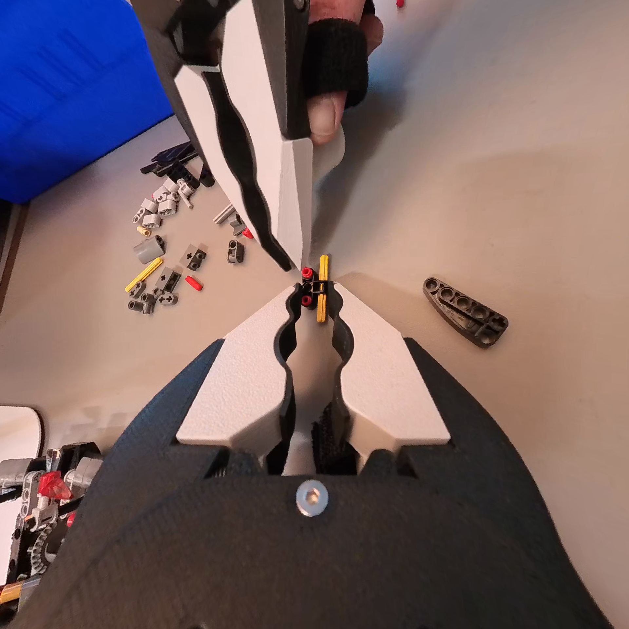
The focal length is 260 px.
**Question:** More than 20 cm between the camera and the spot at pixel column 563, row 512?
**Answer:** no

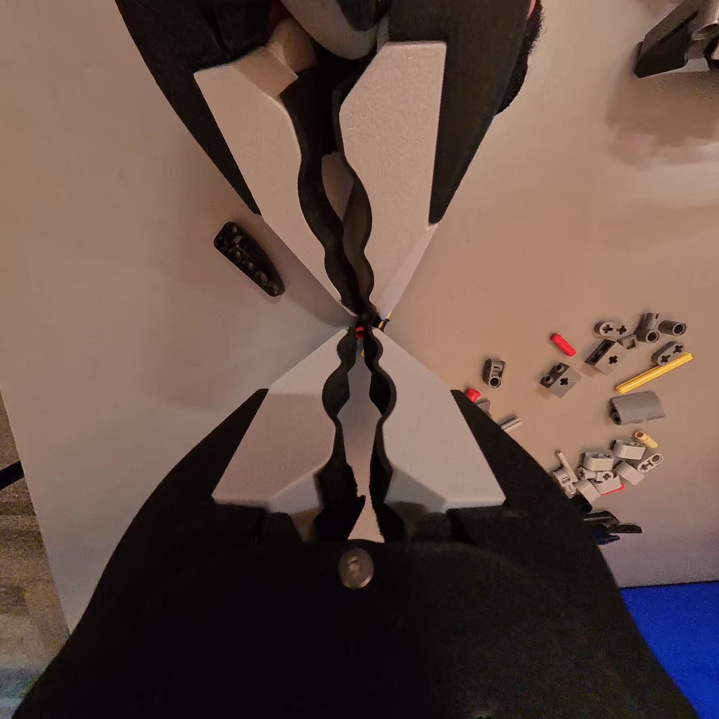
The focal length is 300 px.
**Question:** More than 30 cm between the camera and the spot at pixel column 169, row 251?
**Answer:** no

